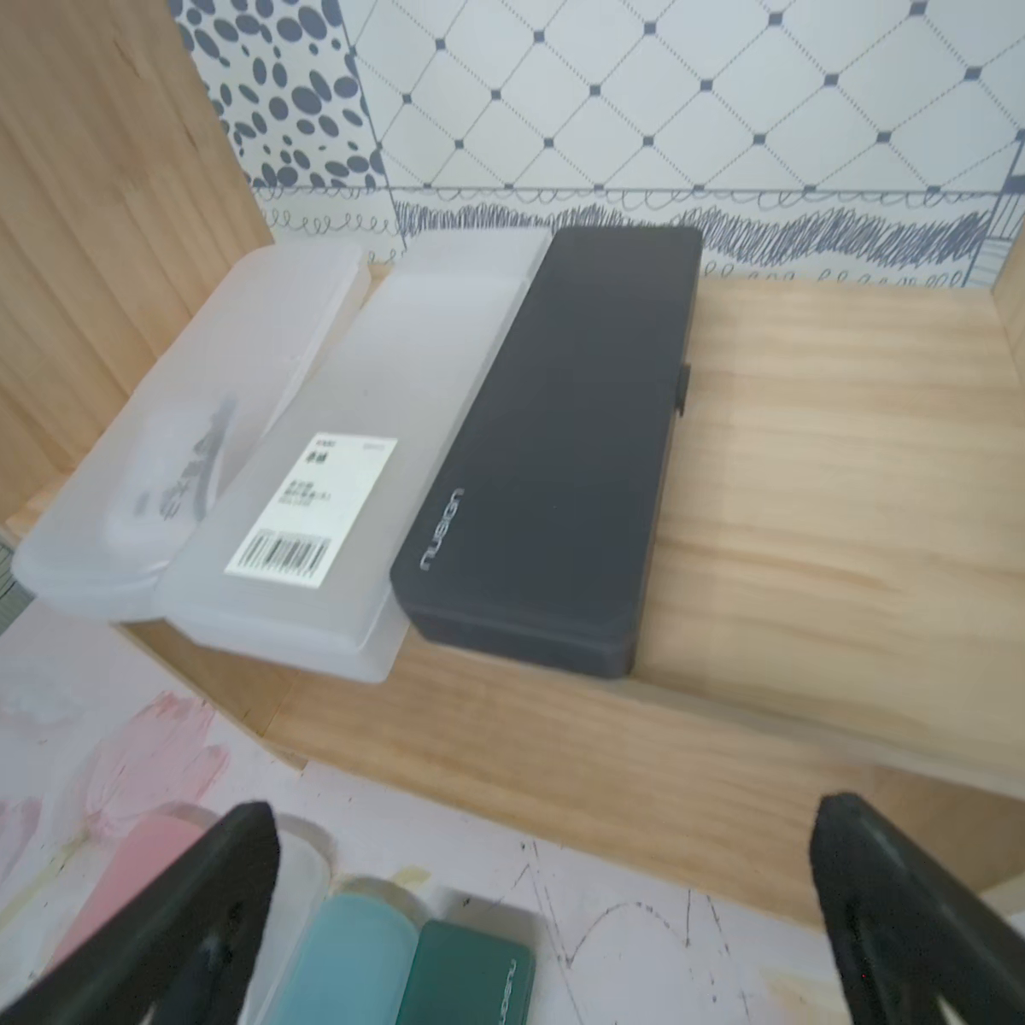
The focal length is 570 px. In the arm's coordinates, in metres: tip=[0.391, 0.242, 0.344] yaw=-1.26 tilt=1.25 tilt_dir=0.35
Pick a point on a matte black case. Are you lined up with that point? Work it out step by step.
Matte black case: pixel (521, 567)
Spot straight below the gripper: (564, 900)
Gap right in the picture ≈ -0.008 m
Gap up in the picture ≈ 0.064 m
Picture right, in the arm's axes = (cos(yaw), sin(yaw)) = (cos(-1.26), sin(-1.26)) = (0.306, -0.952)
Picture up, in the arm's axes = (-sin(yaw), cos(yaw)) = (0.952, 0.306)
Move = gap right × picture right + gap up × picture up = -0.008 × (0.306, -0.952) + 0.064 × (0.952, 0.306) = (0.058, 0.027) m
Target = tip + move = (0.391, 0.242) + (0.058, 0.027) = (0.449, 0.269) m
Distance to move = √(0.058² + 0.027²) = 0.064 m
Lined up (within 0.02 m)? 0.064 ≥ 0.02, so no
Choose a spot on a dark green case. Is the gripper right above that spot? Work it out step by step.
Dark green case: pixel (470, 984)
Spot straight below the gripper: (564, 900)
Gap right in the picture ≈ -0.076 m
Gap up in the picture ≈ 0.016 m, ignoring height (the point only appears below the landing spot because of the viewpoint)
Picture right, in the arm's axes = (cos(yaw), sin(yaw)) = (cos(-1.26), sin(-1.26)) = (0.306, -0.952)
Picture up, in the arm's axes = (-sin(yaw), cos(yaw)) = (0.952, 0.306)
Move = gap right × picture right + gap up × picture up = -0.076 × (0.306, -0.952) + 0.016 × (0.952, 0.306) = (-0.008, 0.077) m
Target = tip + move = (0.391, 0.242) + (-0.008, 0.077) = (0.383, 0.319) m
Distance to move = √((-0.008)² + 0.077²) = 0.077 m
Lined up (within 0.02 m)? 0.077 ≥ 0.02, so no
